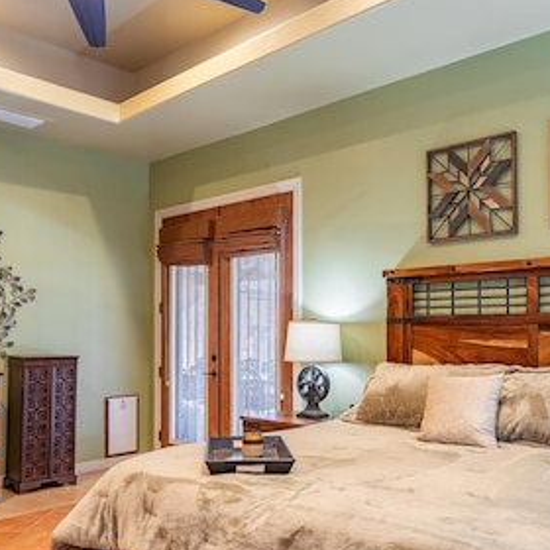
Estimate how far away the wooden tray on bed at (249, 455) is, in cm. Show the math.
Opposite edges: (205, 456), (292, 454)
Physical size ≈ 29.9 cm
Size in pixels = √((292 − 205)² + (456 − 454)²) = 87 px
Focal length ≈ 600 px
Depth = focal length × physical size ÷ size in pixels = 600 × 29.9 ÷ 87 = 206.2 cm
